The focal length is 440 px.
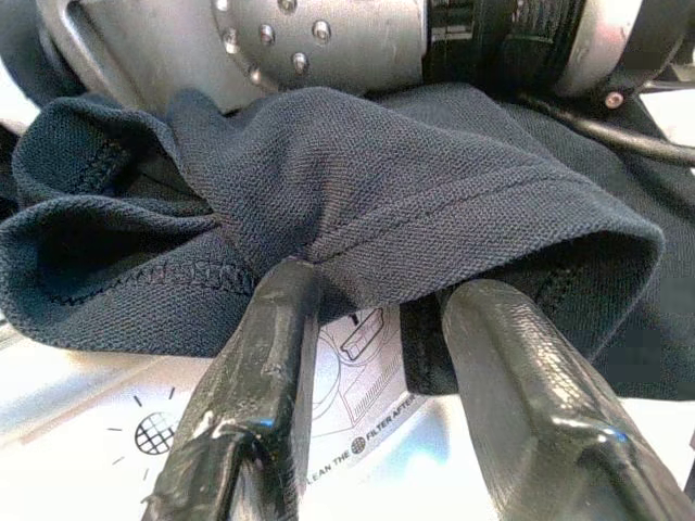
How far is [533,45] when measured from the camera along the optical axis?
0.122m

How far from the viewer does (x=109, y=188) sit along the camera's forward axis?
0.120 metres

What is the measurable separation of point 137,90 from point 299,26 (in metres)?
0.052

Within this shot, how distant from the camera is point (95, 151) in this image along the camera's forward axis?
115mm

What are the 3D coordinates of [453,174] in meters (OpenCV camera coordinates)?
(0.021, -0.018, 0.093)

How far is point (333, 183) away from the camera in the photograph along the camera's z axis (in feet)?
0.333

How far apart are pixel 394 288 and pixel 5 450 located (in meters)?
0.097

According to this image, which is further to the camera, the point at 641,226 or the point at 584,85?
the point at 584,85

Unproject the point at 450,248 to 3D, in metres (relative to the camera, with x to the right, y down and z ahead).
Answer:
(0.020, -0.002, 0.088)

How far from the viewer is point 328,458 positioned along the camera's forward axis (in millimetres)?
157

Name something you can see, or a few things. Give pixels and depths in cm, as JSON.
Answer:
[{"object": "printed filter label", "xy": [358, 402], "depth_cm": 16.3}]

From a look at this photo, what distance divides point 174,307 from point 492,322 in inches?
2.60

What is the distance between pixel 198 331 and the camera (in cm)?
10.1

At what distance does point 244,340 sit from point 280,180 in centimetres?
4.8

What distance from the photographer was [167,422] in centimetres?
11.9

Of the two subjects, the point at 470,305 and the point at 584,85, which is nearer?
the point at 470,305

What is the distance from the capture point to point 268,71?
0.126 metres
